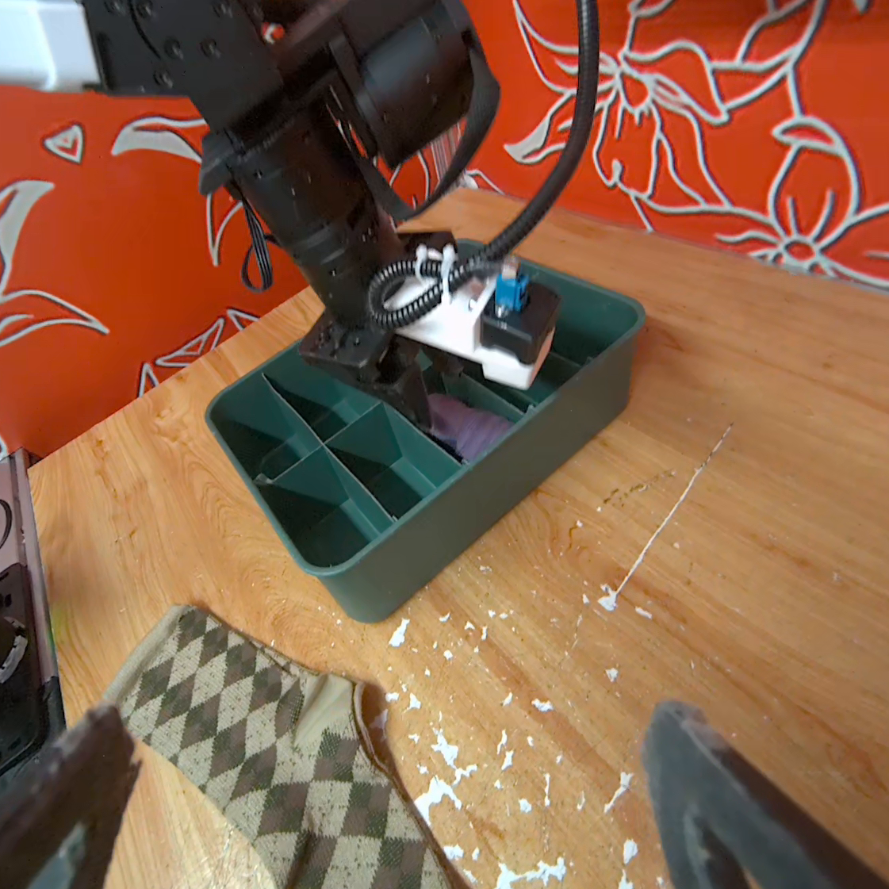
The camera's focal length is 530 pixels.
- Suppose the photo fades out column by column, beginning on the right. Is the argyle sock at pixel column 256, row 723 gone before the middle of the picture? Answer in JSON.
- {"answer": "no"}
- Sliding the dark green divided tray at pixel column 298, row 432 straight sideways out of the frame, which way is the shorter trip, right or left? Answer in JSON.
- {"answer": "left"}
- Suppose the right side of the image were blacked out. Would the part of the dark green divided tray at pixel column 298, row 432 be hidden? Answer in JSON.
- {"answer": "no"}
